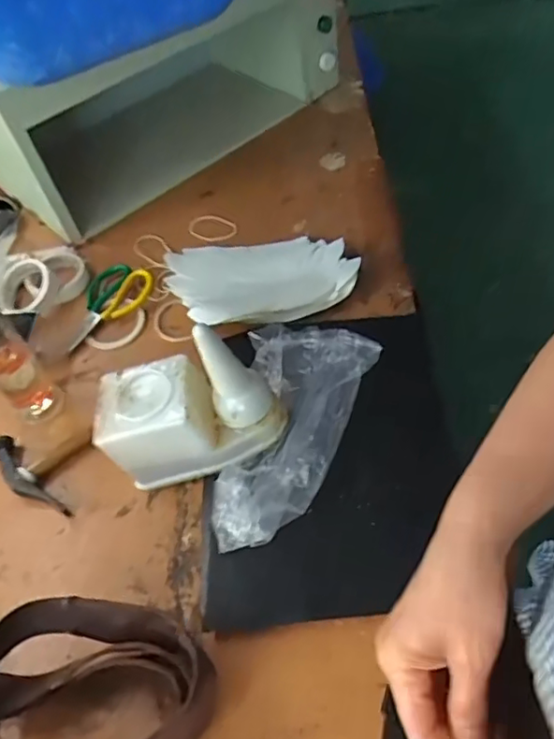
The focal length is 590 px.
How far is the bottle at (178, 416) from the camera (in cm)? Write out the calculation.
Edges: (106, 455), (255, 370)
Physical size: about 20.6 cm
Size in the image = sqrt((255 - 106)^2 + (455 - 370)^2) = 172 px
Depth = focal length * physical size / size in the image = 590 * 20.6 / 172 = 70.7 cm
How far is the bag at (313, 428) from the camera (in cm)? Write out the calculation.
Edges: (315, 326), (263, 545)
Physical size: about 28.6 cm
Size in the image = sqrt((315 - 263)^2 + (545 - 326)^2) = 225 px
Depth = focal length * physical size / size in the image = 590 * 28.6 / 225 = 75.0 cm
